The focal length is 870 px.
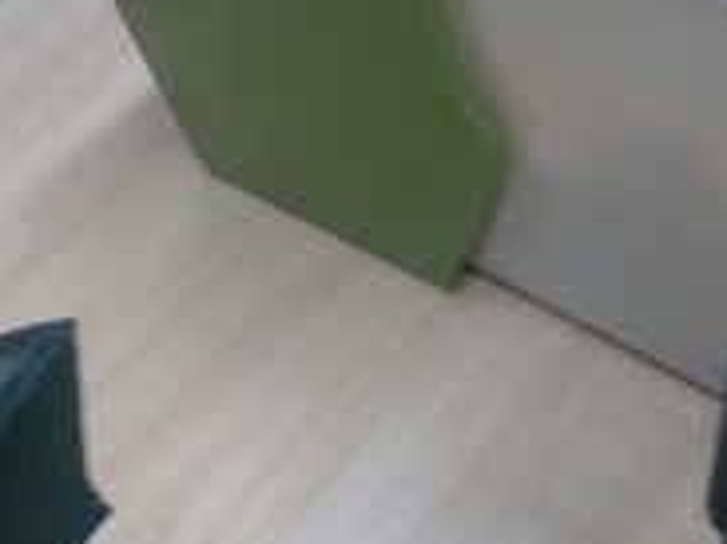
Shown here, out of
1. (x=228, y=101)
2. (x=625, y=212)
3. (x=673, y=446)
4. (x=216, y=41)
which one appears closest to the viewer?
(x=625, y=212)

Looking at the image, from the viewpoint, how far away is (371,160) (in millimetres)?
231

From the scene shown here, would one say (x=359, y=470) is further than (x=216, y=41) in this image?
No

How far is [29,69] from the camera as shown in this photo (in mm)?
413

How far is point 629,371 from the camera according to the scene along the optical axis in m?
0.225

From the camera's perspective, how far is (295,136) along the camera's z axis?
25.2cm

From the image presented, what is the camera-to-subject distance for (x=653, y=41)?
14.6 cm

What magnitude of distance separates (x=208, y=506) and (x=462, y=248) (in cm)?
9.8

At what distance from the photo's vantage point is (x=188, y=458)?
24.2 centimetres

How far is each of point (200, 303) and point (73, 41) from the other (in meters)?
0.201

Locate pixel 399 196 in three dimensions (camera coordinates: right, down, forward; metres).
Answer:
(0.009, -0.020, 0.235)

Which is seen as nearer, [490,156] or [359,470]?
[490,156]

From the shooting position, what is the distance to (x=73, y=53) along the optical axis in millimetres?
410

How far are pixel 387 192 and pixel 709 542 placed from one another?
11.7cm

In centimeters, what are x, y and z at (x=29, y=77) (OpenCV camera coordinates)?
(-15.8, -9.1, 40.8)

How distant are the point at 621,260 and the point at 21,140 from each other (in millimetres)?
277

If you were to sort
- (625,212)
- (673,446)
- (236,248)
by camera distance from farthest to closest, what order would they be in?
(236,248)
(673,446)
(625,212)

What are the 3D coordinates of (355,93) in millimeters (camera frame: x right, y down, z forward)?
(-2, -43, 213)

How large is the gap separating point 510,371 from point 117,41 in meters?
0.266

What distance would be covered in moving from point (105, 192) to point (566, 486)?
0.696 ft

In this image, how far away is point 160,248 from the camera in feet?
0.997

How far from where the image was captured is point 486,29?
171 mm
